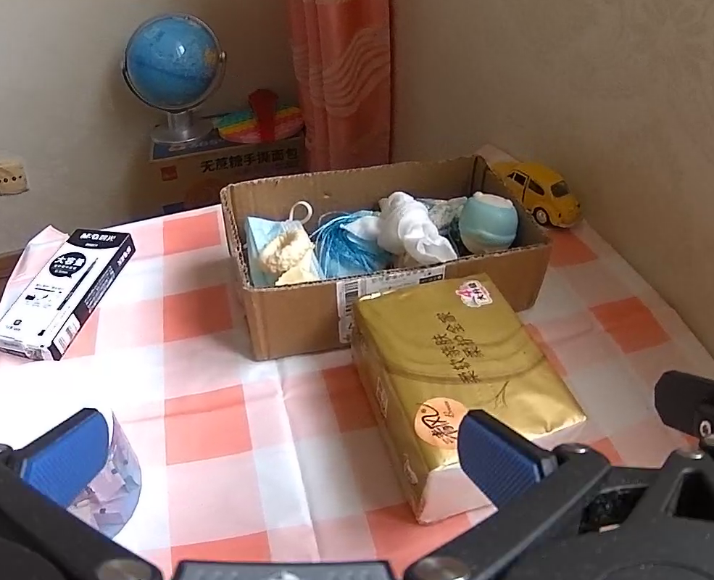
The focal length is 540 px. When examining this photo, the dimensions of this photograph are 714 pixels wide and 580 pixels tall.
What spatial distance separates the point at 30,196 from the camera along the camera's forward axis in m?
1.204

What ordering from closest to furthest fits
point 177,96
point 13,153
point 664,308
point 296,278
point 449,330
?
1. point 449,330
2. point 296,278
3. point 664,308
4. point 177,96
5. point 13,153

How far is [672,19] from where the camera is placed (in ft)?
1.115

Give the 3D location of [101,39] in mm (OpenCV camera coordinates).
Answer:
(-570, -583, 1046)

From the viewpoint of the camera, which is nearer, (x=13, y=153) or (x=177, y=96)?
(x=177, y=96)

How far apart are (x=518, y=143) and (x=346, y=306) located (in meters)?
0.377

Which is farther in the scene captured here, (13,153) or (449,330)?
(13,153)

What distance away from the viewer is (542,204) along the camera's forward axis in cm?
50.5

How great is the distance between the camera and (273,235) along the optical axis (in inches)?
16.60

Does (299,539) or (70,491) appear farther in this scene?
(299,539)

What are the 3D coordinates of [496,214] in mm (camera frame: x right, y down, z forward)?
(106, -56, 396)

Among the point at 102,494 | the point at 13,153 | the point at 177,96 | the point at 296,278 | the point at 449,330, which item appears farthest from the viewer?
the point at 13,153

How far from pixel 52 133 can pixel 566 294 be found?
3.989 ft

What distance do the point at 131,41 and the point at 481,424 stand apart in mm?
1107

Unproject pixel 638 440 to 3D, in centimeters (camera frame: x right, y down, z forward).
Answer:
(19.1, 9.9, 31.7)

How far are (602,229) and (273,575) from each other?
1.693ft

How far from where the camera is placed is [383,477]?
1.002ft

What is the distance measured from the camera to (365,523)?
28.3cm

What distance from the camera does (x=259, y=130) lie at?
1.112m

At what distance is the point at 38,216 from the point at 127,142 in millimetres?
327

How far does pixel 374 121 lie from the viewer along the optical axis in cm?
96.7

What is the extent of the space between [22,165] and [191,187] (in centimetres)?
49.7

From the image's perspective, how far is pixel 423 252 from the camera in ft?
1.221
